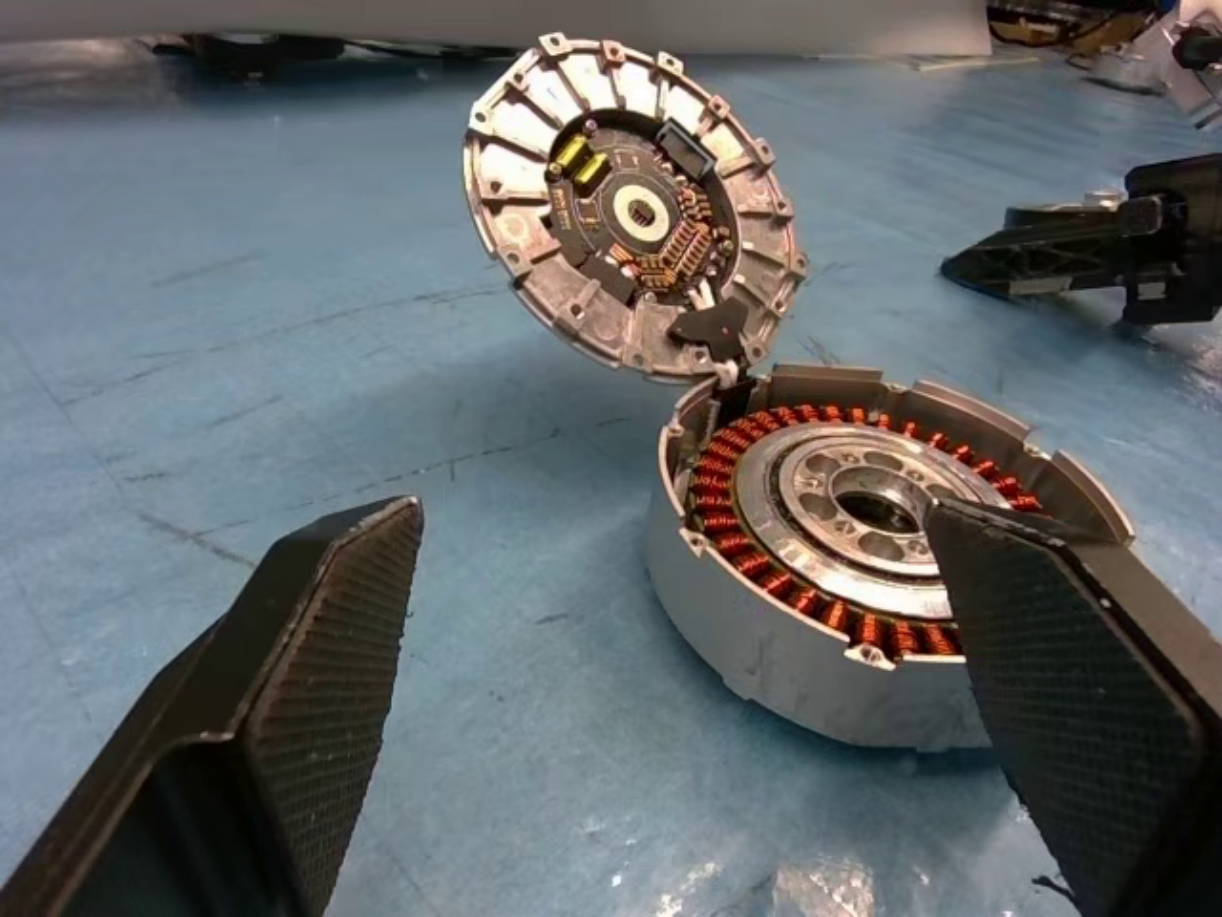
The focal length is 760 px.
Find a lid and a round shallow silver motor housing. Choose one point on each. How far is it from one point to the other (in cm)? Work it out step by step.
Lid: at (634, 214), depth ≈ 18.1 cm
Round shallow silver motor housing: at (825, 501), depth ≈ 15.0 cm
Offset across the image ≈ 7.7 cm
Depth offset = 18.1 - 15.0 = 3.1 cm
Total distance = sqrt(offset across the image^2 + depth offset^2) = sqrt(7.7^2 + 3.1^2) = 8.3 cm
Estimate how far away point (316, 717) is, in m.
0.07
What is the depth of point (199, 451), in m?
0.18
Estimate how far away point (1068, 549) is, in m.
0.08
